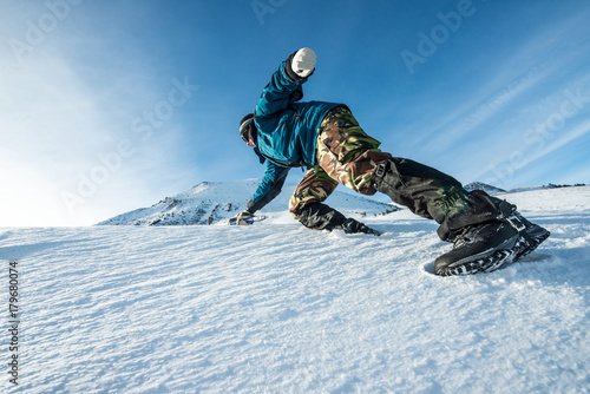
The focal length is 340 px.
(1) camera to the teal blue jacket seen at (284,131) longer than camera to the camouflage snow pant seen at (339,161)? True or false?
Solution: true
(2) Are the camera and the boot sole seen at (482,260) separated by more than 0.86m? True or false?
Solution: true
(3) From the camera, how far is the point at (434,194)?
Solution: 1.23m
(4) Quick one: the point at (316,124) nearer the lens than the point at (458,263)? True or false?
Solution: false
(5) Where along the depth axis is the point at (480,261), counting from the camera?
Solution: 1.11m
